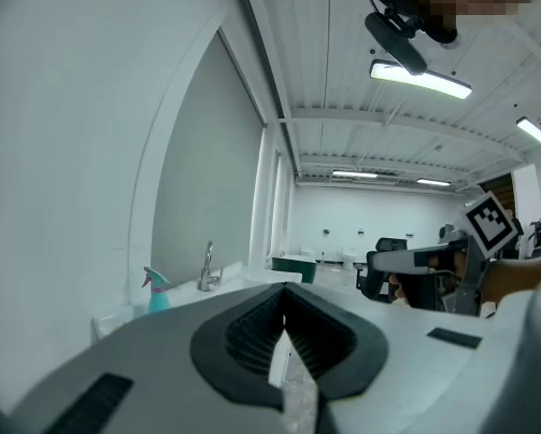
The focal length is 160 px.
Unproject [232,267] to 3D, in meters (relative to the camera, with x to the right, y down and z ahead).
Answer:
(-0.266, 0.356, 1.123)

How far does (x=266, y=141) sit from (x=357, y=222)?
332.1 cm

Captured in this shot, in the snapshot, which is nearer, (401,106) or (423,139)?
(401,106)

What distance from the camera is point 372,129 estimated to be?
2257 millimetres

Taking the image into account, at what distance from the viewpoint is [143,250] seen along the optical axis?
495 millimetres

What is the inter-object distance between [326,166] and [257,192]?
8.134ft

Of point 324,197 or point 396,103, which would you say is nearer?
point 396,103

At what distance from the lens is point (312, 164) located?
3684mm

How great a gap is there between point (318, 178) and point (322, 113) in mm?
2320

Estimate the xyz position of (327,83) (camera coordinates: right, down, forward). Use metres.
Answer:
(0.668, -1.617, 1.539)

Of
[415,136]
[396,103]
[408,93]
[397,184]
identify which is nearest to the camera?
[408,93]

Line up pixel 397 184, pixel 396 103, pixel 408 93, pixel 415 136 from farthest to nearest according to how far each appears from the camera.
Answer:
pixel 397 184 > pixel 415 136 > pixel 396 103 > pixel 408 93

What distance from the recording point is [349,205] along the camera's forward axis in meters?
4.103

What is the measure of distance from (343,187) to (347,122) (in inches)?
95.73

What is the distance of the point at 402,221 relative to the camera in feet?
12.304

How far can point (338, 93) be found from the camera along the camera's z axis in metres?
1.666

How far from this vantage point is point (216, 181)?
1219 mm

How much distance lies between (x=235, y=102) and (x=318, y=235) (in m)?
3.759

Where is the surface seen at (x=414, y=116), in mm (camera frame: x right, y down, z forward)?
(2146, -1485, 1648)

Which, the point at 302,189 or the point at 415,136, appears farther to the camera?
the point at 302,189

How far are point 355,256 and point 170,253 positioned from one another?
4433 mm

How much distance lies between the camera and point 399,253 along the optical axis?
0.174 meters

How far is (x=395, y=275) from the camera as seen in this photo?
0.194 meters
